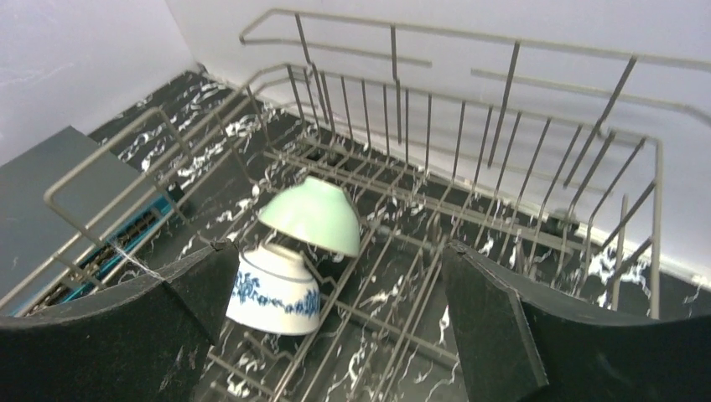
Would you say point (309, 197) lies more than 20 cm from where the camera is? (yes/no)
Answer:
yes
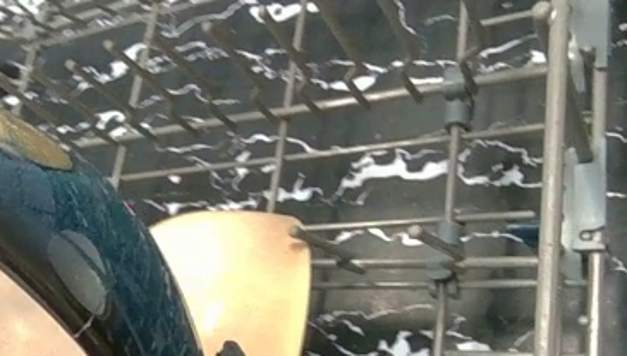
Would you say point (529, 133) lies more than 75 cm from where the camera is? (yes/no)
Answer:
no
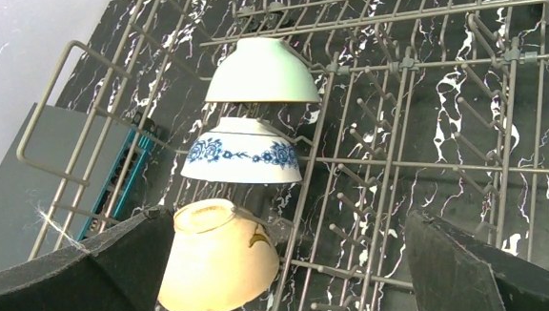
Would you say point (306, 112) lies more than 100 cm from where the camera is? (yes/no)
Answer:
no
